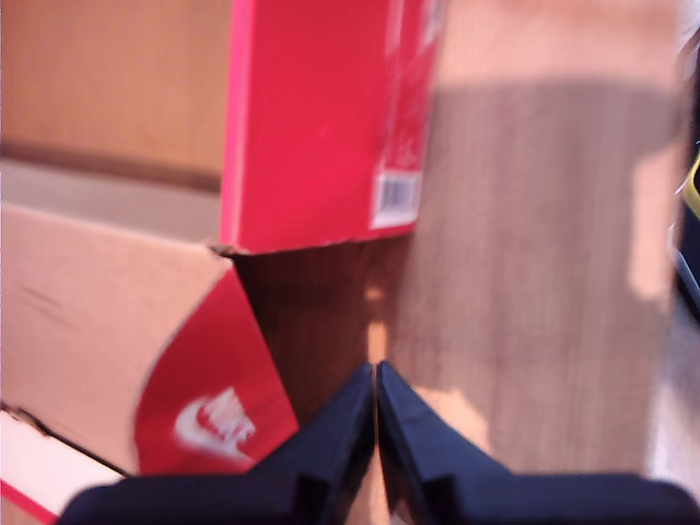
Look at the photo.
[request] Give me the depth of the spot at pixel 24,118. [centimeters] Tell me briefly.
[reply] The camera sees the spot at pixel 24,118 at a depth of 34.4 cm.
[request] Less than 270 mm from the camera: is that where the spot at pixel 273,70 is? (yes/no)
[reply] yes
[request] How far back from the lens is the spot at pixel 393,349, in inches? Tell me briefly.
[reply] From the viewpoint of this photo, the spot at pixel 393,349 is 8.7 in away.
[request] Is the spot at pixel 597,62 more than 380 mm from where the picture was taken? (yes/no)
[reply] no
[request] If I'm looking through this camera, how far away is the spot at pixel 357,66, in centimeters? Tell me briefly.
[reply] The spot at pixel 357,66 is at a depth of 14.3 cm.
